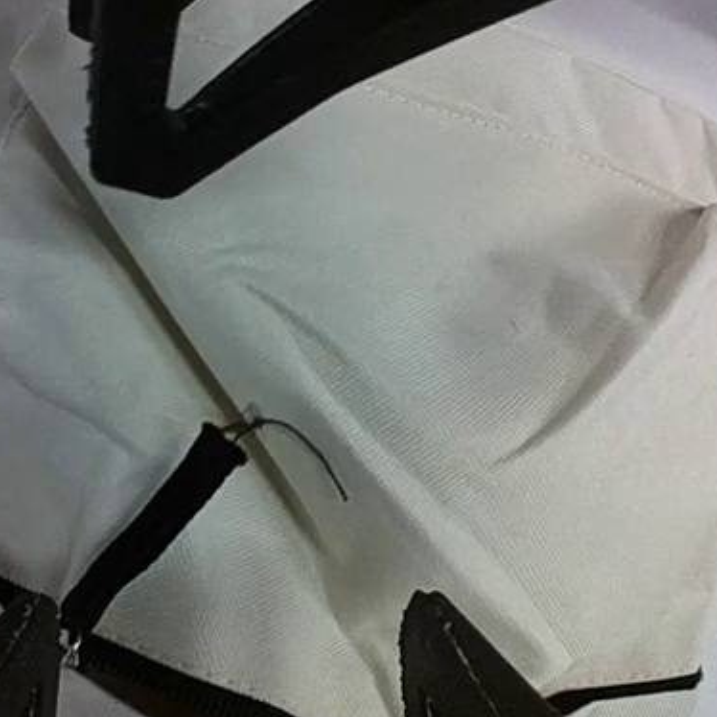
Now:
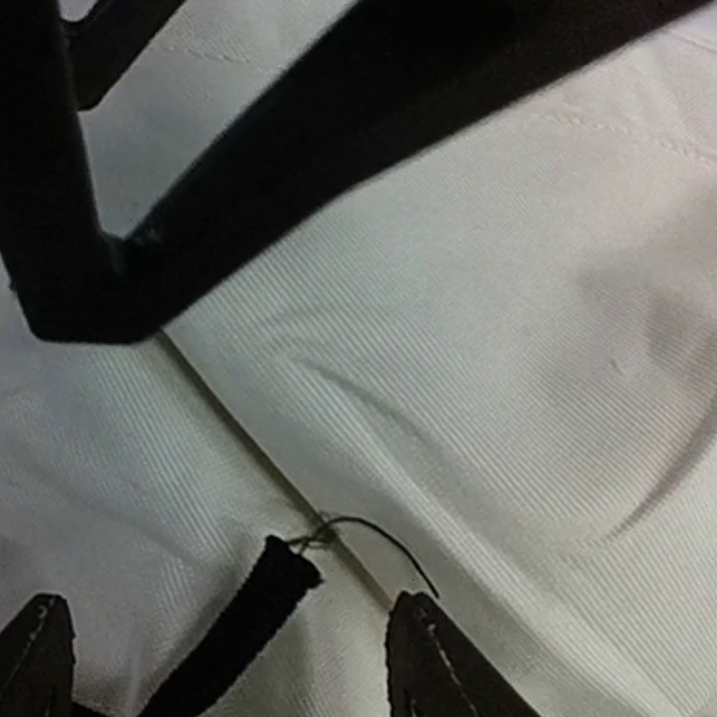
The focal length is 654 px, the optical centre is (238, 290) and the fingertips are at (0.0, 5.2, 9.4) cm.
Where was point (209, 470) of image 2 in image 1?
[155, 374]
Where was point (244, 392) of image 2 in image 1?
[194, 307]
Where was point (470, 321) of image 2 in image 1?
[391, 273]
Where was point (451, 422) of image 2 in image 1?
[367, 350]
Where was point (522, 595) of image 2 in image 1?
[421, 504]
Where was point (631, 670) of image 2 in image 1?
[520, 595]
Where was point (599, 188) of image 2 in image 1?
[517, 185]
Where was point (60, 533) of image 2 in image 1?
[17, 426]
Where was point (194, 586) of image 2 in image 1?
[131, 473]
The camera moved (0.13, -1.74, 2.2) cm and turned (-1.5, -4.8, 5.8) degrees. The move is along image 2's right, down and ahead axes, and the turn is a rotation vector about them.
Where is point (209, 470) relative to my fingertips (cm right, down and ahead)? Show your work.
Match in image 1: (155, 374)
Lens distortion: small
Without the rotation = (155, 374) rotated by (1.5, 4.8, -5.8) degrees = (218, 361)
Disparity in y = 361 - 470 = -109 px
Pixels from centre = 361 - 290 = 71 px
Depth = (focal length * move down - pixels from centre * move ahead) / disparity = (654 * (-1.74) - 71 * 2.2) / (-109) = (-1137.96 - 156.2) / (-109) = -1294.16 / (-109) = 11.9 cm
Right of the camera = (x - centre x) * depth / focal length = (209 - 238) * 11.9 / 654 = -0.5 cm
Down from the camera = (y - centre y) * depth / focal length = (470 - 290) * 11.9 / 654 = 3.3 cm
From the fingertips = (right, down, depth) - fingertips = (-0.5, 3.3, 11.9) - (0.0, 5.2, 9.4) = (-0.5, -1.9, 2.5) cm
Would closing now pinch that exact spot? no
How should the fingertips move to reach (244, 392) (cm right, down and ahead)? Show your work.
Match in image 1: (194, 307)
Lens distortion: small
Without the rotation = (194, 307) rotated by (1.5, 4.8, -5.8) degrees = (250, 291)
Disparity in y = 291 - 392 = -101 px
Pixels from centre = 291 - 290 = 1 px
Depth = (focal length * move down - pixels from centre * move ahead) / disparity = (654 * (-1.74) - 1 * 2.2) / (-101) = (-1137.96 - 2.2) / (-101) = -1140.16 / (-101) = 11.3 cm
Right of the camera = (x - centre x) * depth / focal length = (244 - 238) * 11.3 / 654 = 0.1 cm
Down from the camera = (y - centre y) * depth / focal length = (392 - 290) * 11.3 / 654 = 1.8 cm
From the fingertips = (right, down, depth) - fingertips = (0.1, 1.8, 11.3) - (0.0, 5.2, 9.4) = (0.1, -3.4, 1.9) cm
Would closing now pinch that exact spot? no
